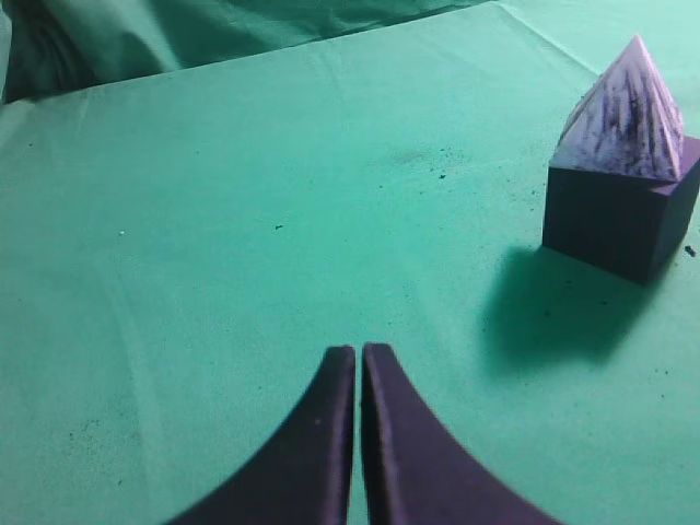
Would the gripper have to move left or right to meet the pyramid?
Right.
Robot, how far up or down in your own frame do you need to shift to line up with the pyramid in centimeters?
2.9cm up.
